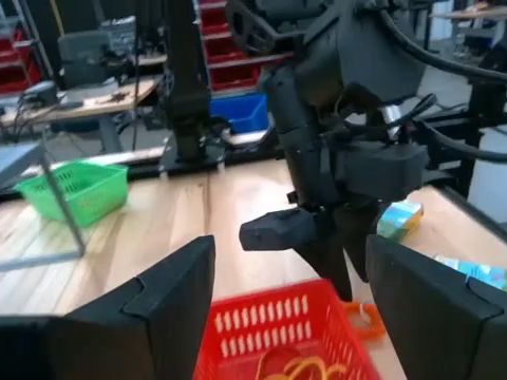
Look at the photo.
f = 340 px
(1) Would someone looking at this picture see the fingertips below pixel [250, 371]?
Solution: no
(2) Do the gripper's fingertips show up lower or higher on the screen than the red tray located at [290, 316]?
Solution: higher
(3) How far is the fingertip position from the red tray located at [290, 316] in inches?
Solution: about 7.5 inches
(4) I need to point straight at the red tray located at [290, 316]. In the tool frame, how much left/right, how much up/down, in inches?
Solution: 0.5 inches to the right, 5.3 inches down
